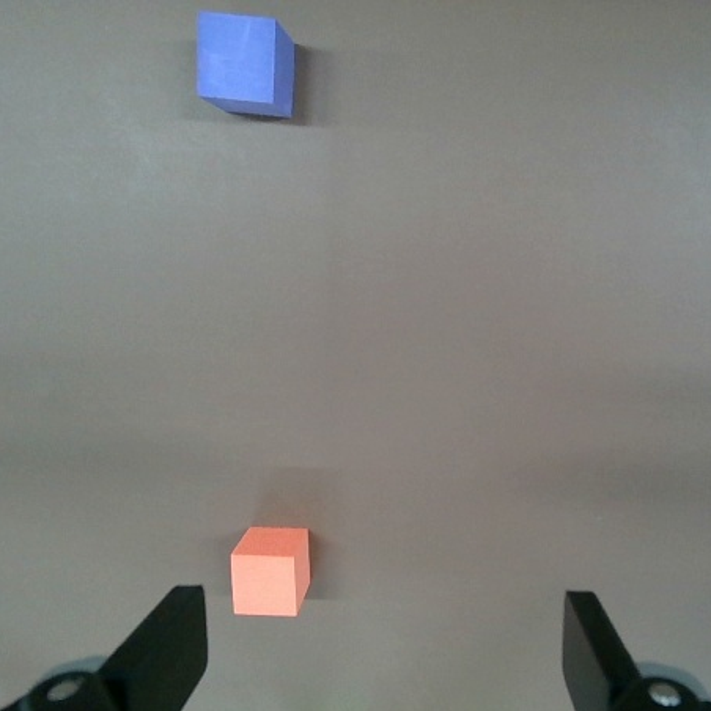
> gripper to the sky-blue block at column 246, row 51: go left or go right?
Left, I think.
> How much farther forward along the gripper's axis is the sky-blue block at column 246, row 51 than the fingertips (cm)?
33.0 cm from the fingertips.
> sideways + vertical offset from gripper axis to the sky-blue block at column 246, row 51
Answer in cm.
Shift 12.6 cm to the left and 27.3 cm up.
